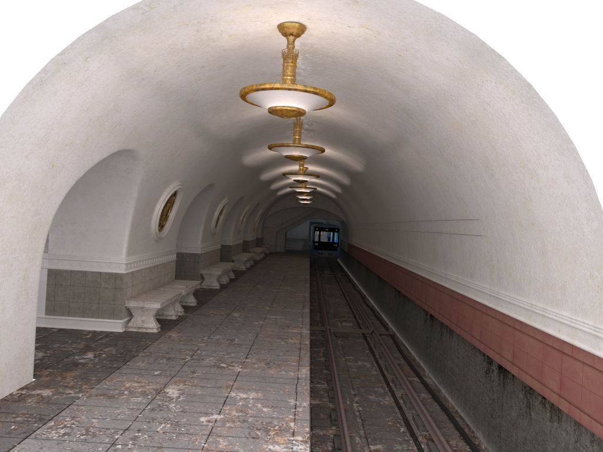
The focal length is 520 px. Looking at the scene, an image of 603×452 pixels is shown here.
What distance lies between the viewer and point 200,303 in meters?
12.0

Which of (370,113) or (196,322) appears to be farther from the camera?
(196,322)

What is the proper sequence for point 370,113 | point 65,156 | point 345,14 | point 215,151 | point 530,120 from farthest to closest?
point 215,151 > point 370,113 > point 65,156 > point 345,14 > point 530,120

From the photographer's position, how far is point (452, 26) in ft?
14.3

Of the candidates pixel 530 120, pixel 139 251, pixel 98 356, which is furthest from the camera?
pixel 139 251

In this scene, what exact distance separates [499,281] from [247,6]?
15.2ft

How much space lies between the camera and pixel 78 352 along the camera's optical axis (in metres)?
7.22

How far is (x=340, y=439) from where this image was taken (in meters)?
7.11

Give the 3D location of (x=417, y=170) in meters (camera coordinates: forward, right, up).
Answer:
(9.34, 2.08, 0.99)

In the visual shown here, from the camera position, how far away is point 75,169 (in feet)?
19.8

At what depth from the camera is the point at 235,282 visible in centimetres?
1643

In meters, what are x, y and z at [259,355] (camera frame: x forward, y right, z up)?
(7.67, -0.62, -1.90)

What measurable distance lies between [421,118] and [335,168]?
9858 millimetres

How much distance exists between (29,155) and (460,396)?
287 inches

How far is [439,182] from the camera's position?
28.0 ft

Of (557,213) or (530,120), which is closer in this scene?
(530,120)

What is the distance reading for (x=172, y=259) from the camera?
11.7 metres

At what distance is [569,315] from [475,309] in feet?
9.35

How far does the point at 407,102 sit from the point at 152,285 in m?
6.22

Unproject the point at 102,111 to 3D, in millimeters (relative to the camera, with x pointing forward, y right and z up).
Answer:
(5701, -2170, 1250)

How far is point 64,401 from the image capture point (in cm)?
535

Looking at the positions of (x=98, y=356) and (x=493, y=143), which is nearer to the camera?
(x=493, y=143)

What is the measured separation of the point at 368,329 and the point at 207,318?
238 inches
